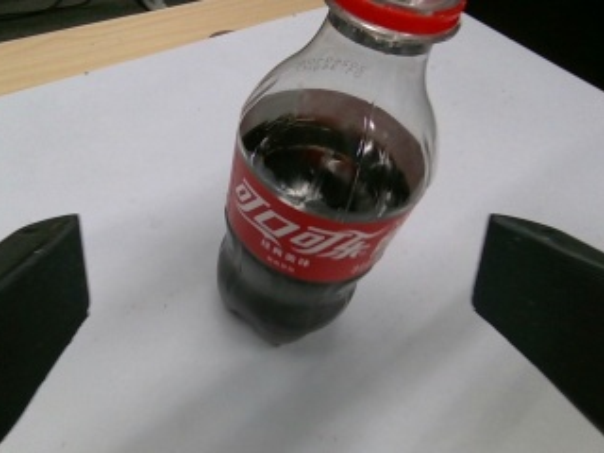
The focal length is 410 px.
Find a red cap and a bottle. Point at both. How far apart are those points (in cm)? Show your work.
Red cap: at (423, 17), depth ≈ 10.0 cm
Bottle: at (335, 153), depth ≈ 11.4 cm
Gap in the image plane ≈ 3.7 cm
Depth gap = 11.4 - 10.0 = 1.4 cm
Distance = sqrt(gap in the image plane^2 + depth gap^2) = sqrt(3.7^2 + 1.4^2) = 4.0 cm
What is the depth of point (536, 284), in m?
0.080
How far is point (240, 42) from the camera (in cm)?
34.0
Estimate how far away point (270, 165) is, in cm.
11.8
